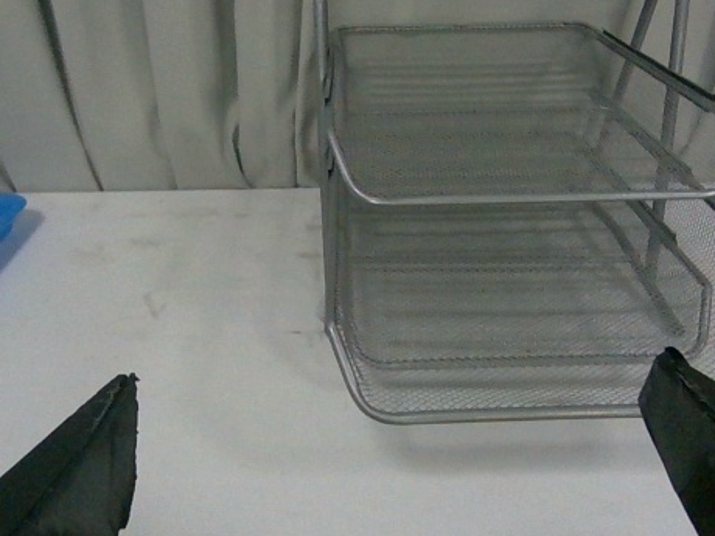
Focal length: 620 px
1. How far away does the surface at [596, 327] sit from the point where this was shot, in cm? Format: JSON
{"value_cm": 52.0}
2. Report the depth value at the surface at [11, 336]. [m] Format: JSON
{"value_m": 0.509}
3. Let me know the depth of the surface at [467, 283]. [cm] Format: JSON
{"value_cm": 57.3}
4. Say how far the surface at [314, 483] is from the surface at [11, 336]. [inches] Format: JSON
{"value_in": 11.8}
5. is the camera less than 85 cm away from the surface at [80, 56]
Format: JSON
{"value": true}
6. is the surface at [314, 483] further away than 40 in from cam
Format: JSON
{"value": false}
